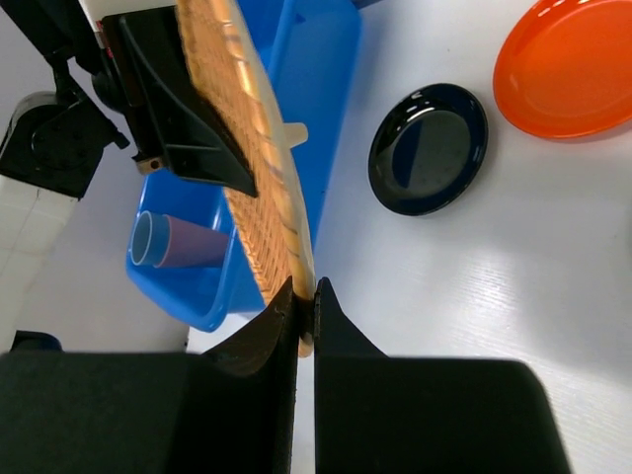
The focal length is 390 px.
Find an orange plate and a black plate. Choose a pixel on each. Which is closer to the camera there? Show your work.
Orange plate: at (563, 74), depth ≈ 34.0 cm
Black plate: at (429, 147), depth ≈ 43.0 cm
Compare the depths: 34.0 < 43.0
Answer: orange plate
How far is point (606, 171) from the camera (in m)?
0.310
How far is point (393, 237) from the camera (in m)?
0.454
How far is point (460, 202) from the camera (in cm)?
39.9
